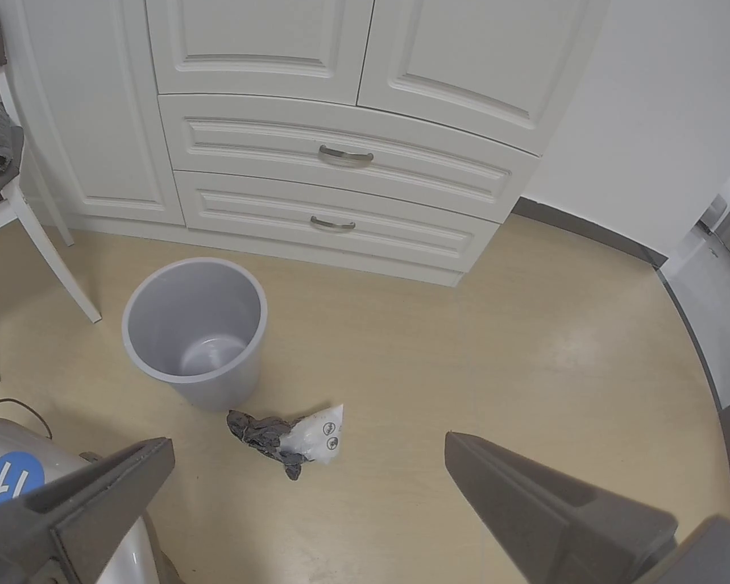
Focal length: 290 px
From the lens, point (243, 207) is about 666 millimetres away.
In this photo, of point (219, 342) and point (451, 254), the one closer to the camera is point (219, 342).
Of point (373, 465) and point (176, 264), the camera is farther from point (373, 465).
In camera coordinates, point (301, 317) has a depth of 712 millimetres.
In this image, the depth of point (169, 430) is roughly 465 millimetres.
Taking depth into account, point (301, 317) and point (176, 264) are 343 millimetres apart.
